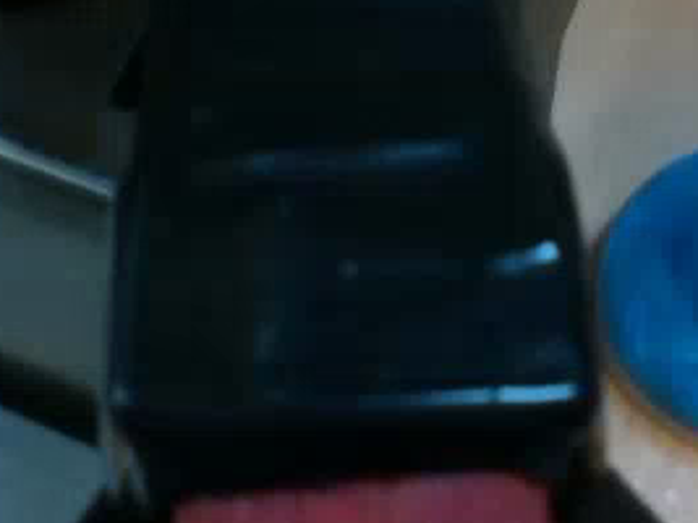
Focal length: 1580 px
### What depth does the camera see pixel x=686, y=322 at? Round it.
That's 10 in.

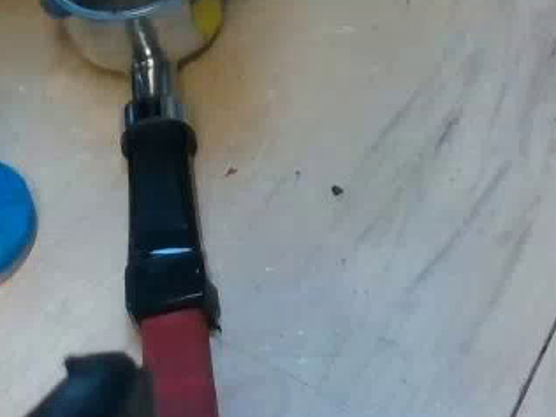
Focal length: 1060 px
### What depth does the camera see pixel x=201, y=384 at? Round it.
That's 13 in.

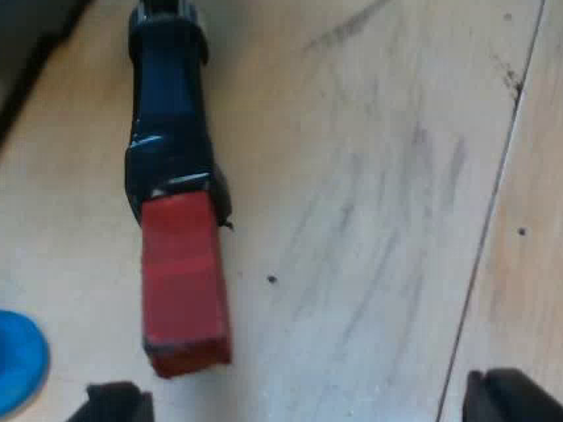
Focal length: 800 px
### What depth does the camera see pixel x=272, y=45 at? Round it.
That's 17 in.

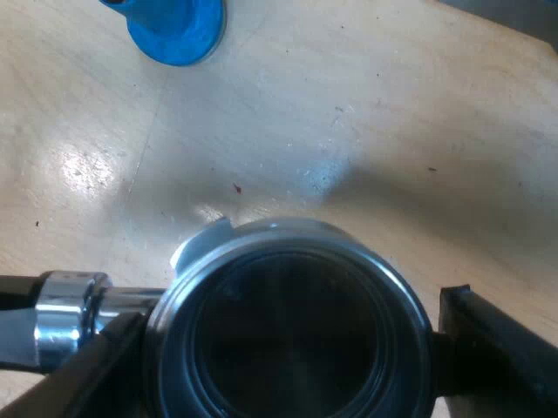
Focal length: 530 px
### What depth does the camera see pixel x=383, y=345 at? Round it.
That's 5 in.

